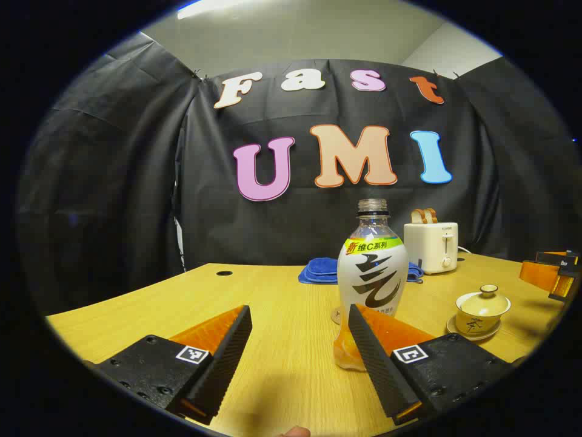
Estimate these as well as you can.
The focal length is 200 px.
Prompt: Looking at this photo, what's the depth of point (370, 318) (meters)? Answer in JSON.
Response: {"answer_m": 0.105}

Prompt: If I'm looking through this camera, how far away is point (168, 144) (meters)? Answer in JSON.
Response: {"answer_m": 0.705}

Prompt: How far does the camera sit from point (432, 280) (meters)? Answer in JSON.
Response: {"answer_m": 0.388}

